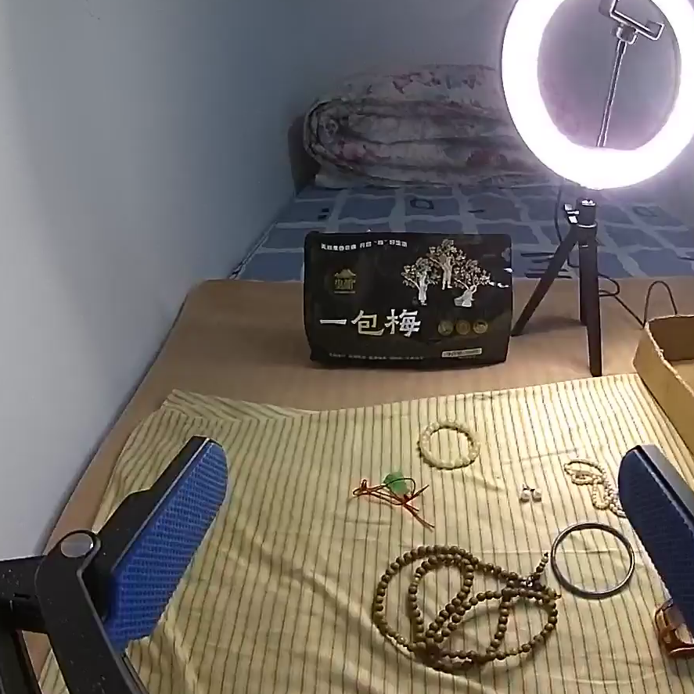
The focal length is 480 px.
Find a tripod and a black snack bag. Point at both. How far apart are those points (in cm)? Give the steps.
Tripod: pixel (583, 218), depth ≈ 51.1 cm
Black snack bag: pixel (383, 296), depth ≈ 53.2 cm
Difference across the image ≈ 23.9 cm
Depth difference = 53.2 − 51.1 = 2.1 cm
Straight-line distance = √(difference across the image² + depth difference²) = √(23.9² + 2.1²) = 24.0 cm
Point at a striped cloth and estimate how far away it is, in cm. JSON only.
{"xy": [266, 660], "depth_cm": 25.2}
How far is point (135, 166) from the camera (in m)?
0.51
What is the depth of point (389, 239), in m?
0.53
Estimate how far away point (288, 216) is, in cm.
109.7
